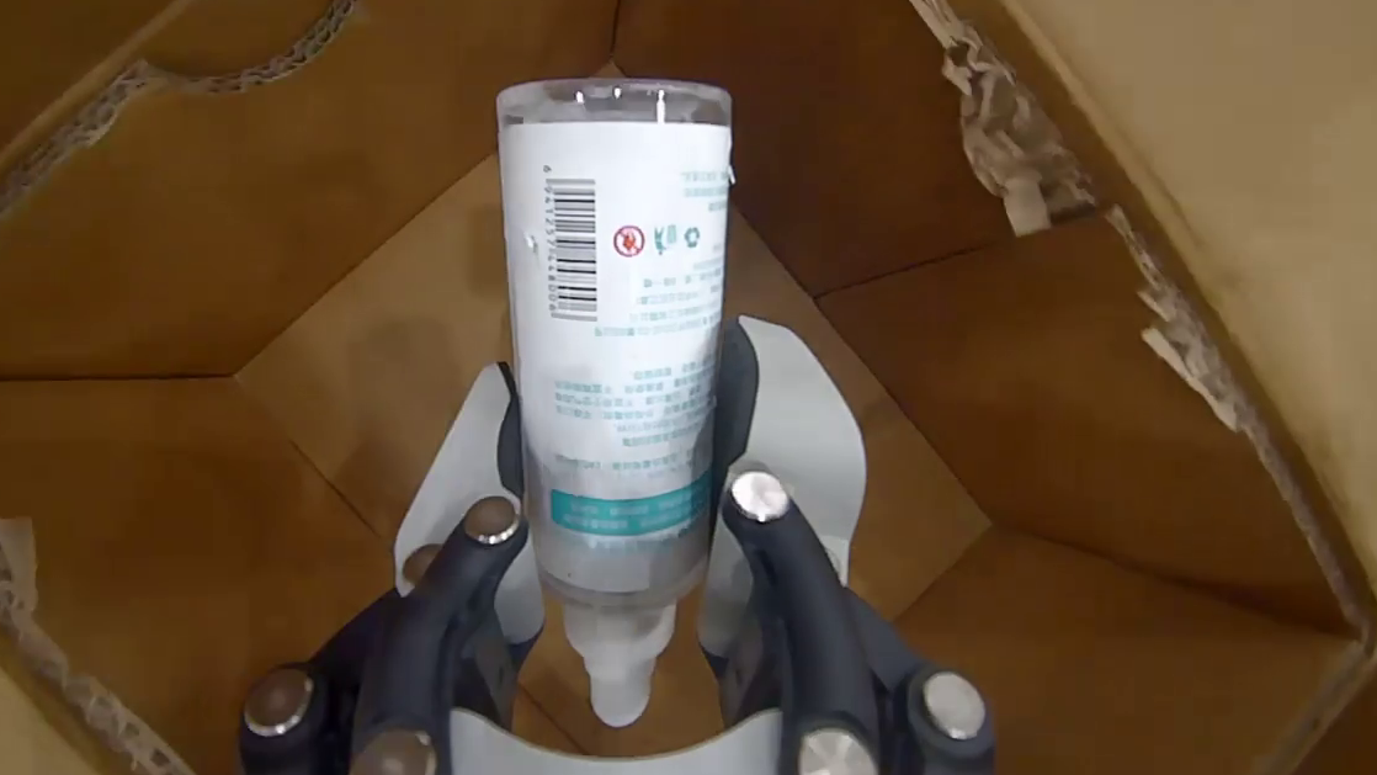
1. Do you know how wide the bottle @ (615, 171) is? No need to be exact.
~3 centimetres
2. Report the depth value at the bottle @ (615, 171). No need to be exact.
~9 centimetres
